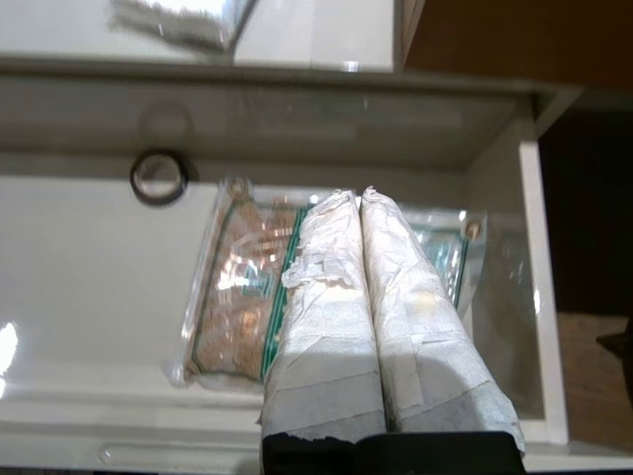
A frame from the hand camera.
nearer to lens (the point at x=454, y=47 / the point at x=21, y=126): The point at x=454, y=47.
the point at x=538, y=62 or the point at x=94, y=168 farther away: The point at x=94, y=168.
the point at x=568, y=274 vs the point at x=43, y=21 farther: The point at x=568, y=274.
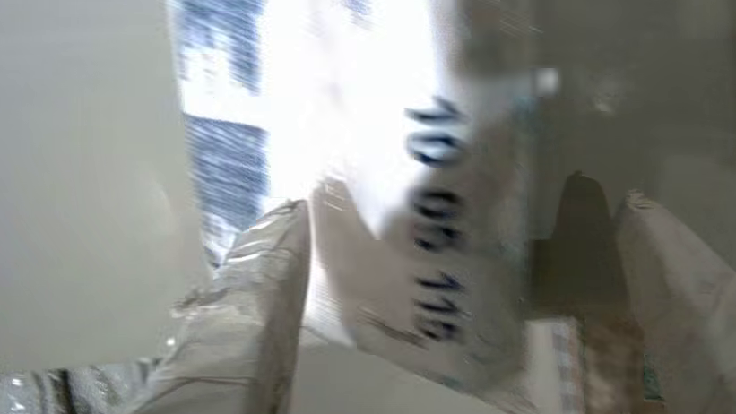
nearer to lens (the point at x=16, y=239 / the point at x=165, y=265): The point at x=165, y=265.
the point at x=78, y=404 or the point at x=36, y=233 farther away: The point at x=78, y=404.
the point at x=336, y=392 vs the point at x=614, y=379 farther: The point at x=336, y=392.
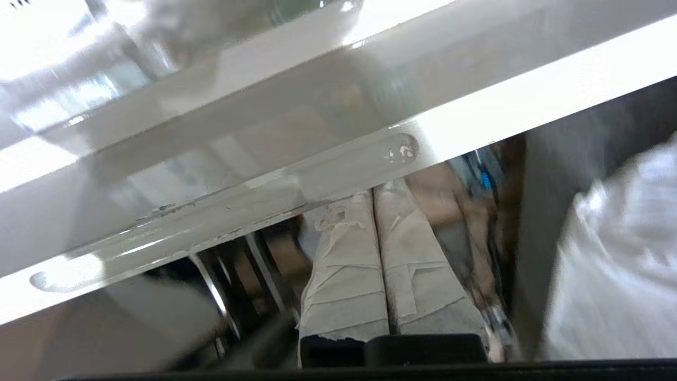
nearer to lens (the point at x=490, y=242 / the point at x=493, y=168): The point at x=493, y=168.
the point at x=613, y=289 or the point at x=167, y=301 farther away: The point at x=167, y=301.
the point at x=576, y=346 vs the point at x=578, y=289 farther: The point at x=576, y=346.
